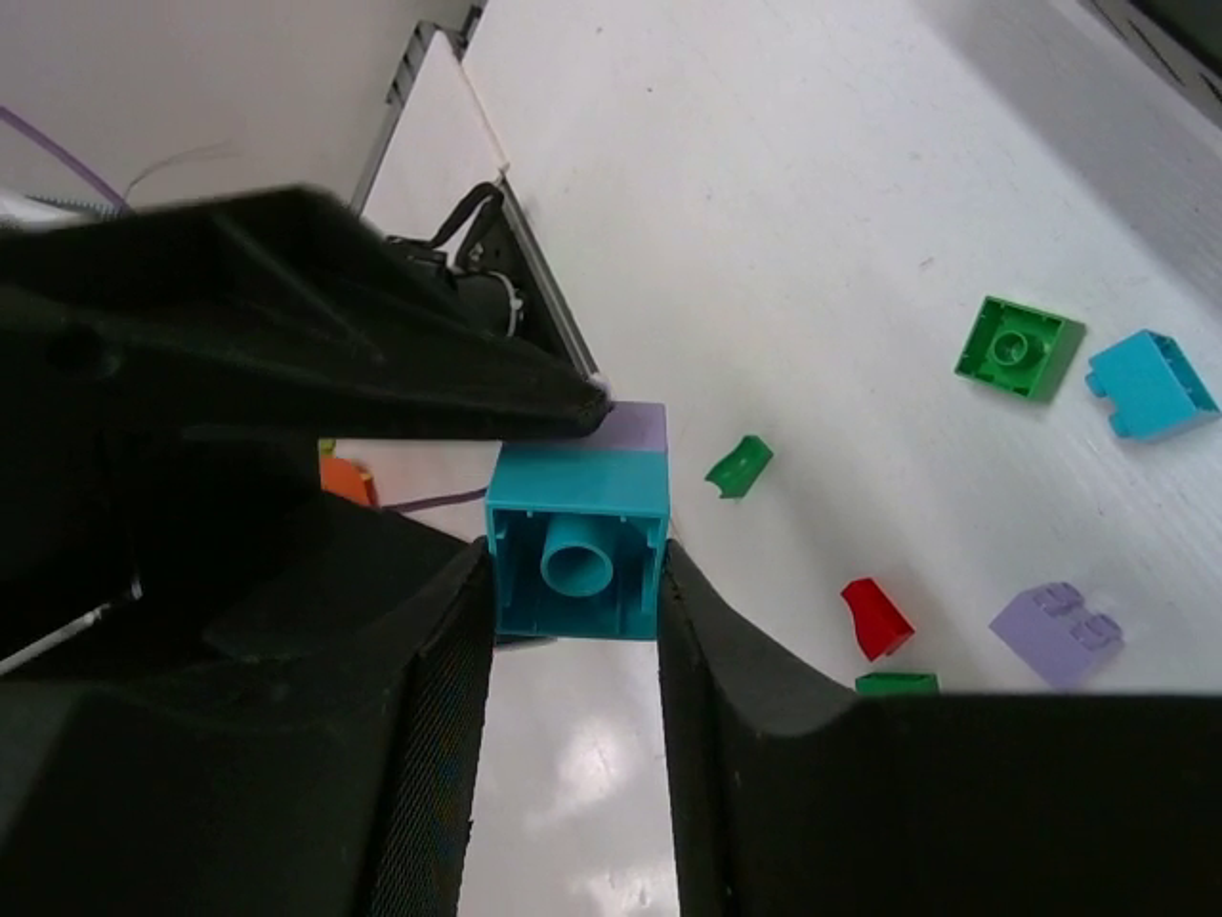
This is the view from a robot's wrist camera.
Starting at the middle of the photo, does the path to the small green brick at x=1020, y=348 head away from or towards the right border? Answer: towards
A tight bounding box around the small pale-purple plastic brick at x=1051, y=625 must grow to also include the teal-blue brick at x=579, y=514. Which side edge has to be pushed outward, the left or right one? Answer: left
Would lifting the small green brick at x=1020, y=348 straight up in the picture leave it on the right side of the image? Answer: yes
If the image is given a quarter turn clockwise, would the teal-blue brick at x=579, y=514 end up below or above the small pale-purple plastic brick at x=1051, y=625? Answer: above
